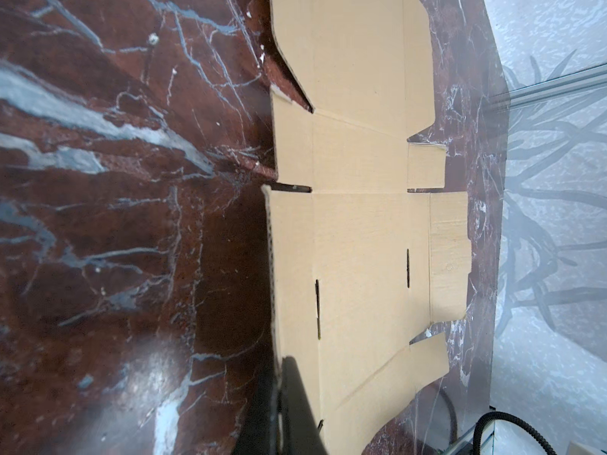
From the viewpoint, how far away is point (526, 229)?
2.199 ft

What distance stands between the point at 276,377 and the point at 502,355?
0.769 m

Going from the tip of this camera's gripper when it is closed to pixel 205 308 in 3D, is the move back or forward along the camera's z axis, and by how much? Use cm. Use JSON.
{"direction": "forward", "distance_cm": 2.9}

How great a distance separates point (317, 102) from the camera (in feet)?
0.572

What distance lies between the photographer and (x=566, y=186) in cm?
64.4

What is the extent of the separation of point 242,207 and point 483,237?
0.542m

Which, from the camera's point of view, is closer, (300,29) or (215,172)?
(215,172)

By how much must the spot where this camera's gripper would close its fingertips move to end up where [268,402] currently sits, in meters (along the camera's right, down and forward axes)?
(-0.001, -0.005, -0.023)

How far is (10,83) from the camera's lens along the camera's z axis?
0.074 m

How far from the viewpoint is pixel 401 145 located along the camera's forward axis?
26.4 cm

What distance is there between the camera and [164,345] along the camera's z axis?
10.9 centimetres

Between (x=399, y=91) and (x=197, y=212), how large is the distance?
0.233 metres

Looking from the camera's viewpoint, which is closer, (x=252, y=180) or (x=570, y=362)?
(x=252, y=180)

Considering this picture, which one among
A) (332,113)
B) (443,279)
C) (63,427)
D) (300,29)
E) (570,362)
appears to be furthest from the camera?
(570,362)

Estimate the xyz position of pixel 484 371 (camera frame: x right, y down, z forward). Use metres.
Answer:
(0.366, 0.274, 0.559)

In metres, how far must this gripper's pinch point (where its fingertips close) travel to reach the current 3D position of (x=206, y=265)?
0.058

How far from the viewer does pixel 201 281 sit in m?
0.121

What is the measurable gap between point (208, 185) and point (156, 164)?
0.96 inches

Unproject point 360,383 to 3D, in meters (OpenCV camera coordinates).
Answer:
(0.046, 0.121, 0.218)

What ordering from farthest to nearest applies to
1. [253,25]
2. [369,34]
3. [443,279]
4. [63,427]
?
[443,279] → [369,34] → [253,25] → [63,427]

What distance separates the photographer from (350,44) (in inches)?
7.89

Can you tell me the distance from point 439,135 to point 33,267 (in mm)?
397

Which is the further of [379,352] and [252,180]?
[379,352]

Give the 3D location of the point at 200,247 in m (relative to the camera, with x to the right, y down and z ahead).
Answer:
(-0.050, 0.009, 0.120)

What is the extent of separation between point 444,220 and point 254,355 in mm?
291

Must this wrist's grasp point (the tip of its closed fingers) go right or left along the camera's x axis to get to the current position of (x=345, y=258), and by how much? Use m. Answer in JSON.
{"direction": "right", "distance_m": 0.040}

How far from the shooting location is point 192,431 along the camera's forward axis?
119 mm
